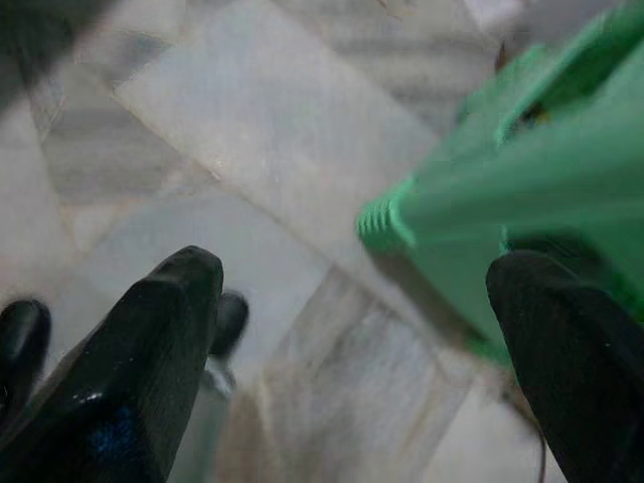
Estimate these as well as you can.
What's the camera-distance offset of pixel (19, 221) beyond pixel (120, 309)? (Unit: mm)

Approximately 519 millimeters.

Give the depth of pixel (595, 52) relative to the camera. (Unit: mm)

Maybe 434 millimeters.

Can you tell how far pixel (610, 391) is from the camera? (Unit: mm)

It's roughly 60 millimeters from the lens.

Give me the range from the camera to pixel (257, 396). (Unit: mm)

Roughly 629 millimeters from the viewpoint.

